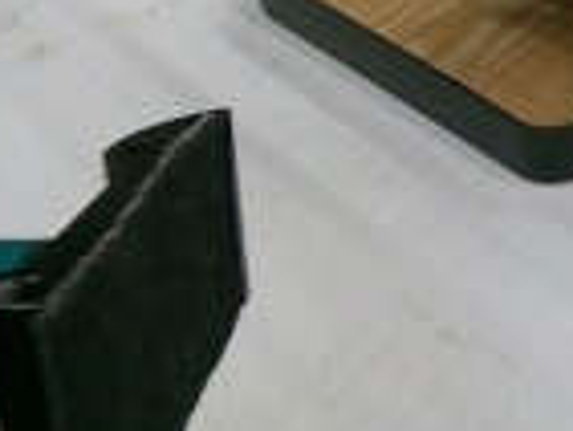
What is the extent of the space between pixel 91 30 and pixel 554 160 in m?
0.249

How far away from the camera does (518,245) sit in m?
0.300

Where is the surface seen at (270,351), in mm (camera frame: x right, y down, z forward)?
(-3, 43, 299)

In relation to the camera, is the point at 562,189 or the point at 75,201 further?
the point at 75,201

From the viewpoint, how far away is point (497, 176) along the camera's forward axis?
0.324m

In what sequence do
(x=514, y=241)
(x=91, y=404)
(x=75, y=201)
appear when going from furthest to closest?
(x=75, y=201) > (x=514, y=241) > (x=91, y=404)

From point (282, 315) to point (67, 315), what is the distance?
239 millimetres

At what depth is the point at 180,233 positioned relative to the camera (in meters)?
0.087

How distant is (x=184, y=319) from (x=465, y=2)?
1.072 feet

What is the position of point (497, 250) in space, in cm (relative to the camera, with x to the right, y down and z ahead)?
(7.3, 1.2, 30.2)

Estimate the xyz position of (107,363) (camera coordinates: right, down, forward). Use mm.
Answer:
(-13, 11, 76)

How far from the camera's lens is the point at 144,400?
8.2cm

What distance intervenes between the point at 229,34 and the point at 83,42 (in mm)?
72

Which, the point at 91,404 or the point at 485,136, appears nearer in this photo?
the point at 91,404

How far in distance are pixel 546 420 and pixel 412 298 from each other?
0.205 ft

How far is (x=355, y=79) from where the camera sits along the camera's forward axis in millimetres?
381

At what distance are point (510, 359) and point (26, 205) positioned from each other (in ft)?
0.667

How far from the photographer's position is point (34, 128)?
409mm

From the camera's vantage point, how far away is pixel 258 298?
0.315 m

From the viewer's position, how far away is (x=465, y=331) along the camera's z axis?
28.4 cm

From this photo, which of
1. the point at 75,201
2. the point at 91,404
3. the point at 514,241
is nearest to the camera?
the point at 91,404

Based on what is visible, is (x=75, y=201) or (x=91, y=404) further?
(x=75, y=201)

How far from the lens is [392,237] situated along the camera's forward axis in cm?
31.8
